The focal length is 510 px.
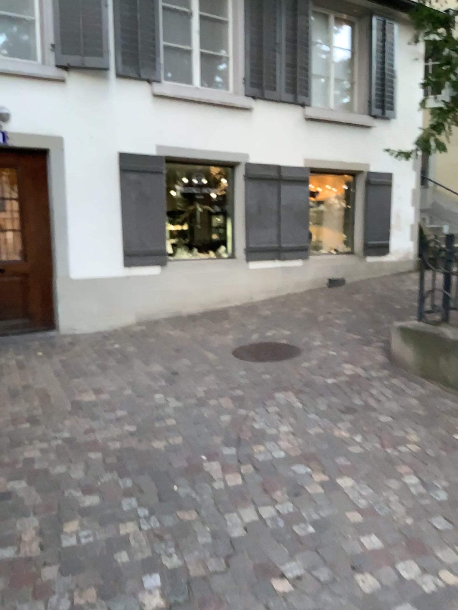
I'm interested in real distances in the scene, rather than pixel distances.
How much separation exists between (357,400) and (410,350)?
832 mm

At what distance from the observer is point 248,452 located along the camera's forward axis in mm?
3268

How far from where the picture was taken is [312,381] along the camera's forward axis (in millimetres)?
4555

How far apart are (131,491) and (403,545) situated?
141cm

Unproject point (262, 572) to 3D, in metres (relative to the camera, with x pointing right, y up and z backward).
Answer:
(0.15, -1.17, -2.19)

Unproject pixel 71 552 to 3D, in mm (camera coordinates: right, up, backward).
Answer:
(-694, -1130, -2281)

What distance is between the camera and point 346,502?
272cm

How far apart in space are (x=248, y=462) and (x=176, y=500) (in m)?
0.58

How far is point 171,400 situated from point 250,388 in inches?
27.6

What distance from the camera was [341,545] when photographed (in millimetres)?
2369

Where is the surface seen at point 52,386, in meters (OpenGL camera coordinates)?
(-1.56, -0.78, -4.56)

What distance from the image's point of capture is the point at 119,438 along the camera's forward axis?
11.3ft

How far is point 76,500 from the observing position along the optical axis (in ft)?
8.87

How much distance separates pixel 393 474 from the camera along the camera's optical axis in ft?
9.90

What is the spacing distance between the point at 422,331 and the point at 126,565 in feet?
10.5

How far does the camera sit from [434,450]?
3.31 metres

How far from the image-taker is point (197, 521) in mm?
2541
